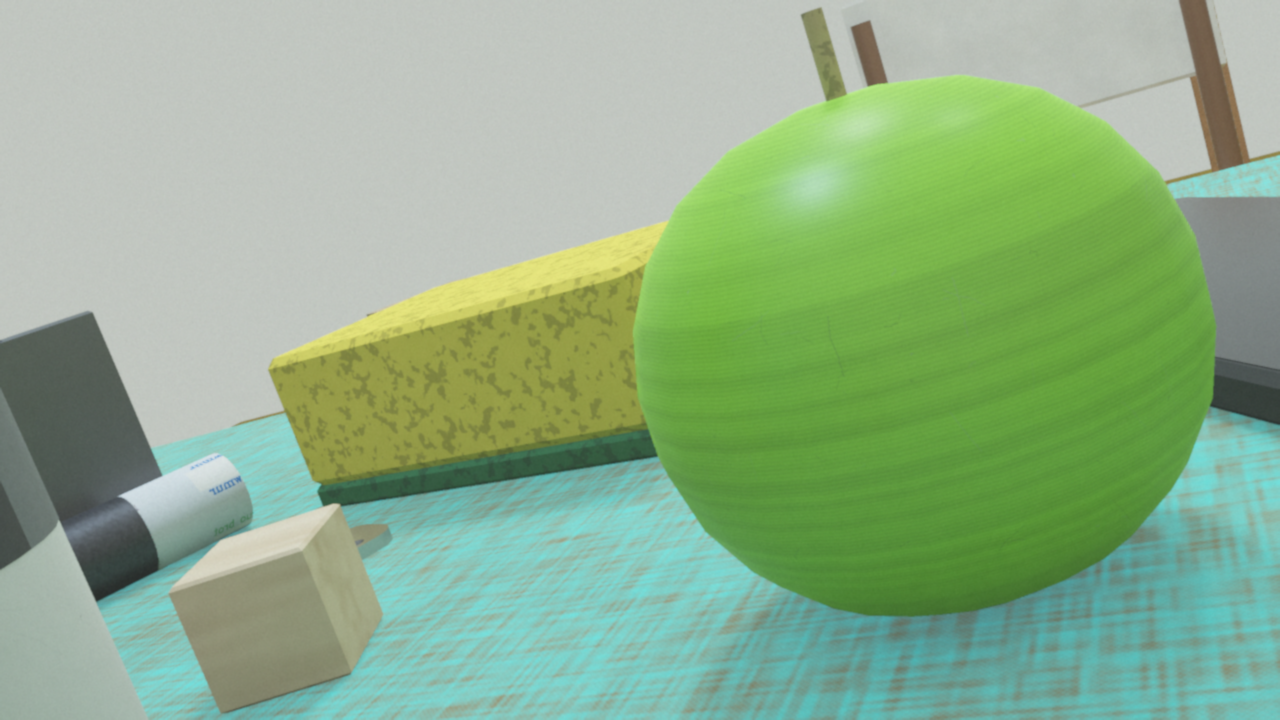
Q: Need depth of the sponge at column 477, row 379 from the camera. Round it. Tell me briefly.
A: It's about 0.26 m away.
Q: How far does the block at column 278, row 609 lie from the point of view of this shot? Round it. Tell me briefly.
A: About 0.18 m from the camera.
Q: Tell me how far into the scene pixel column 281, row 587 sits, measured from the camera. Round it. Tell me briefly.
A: Roughly 0.18 m from the viewpoint.
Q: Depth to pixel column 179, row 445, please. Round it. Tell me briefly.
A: Estimated at 0.51 m.
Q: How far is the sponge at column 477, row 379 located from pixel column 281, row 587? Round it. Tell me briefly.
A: It comes to 0.09 m.
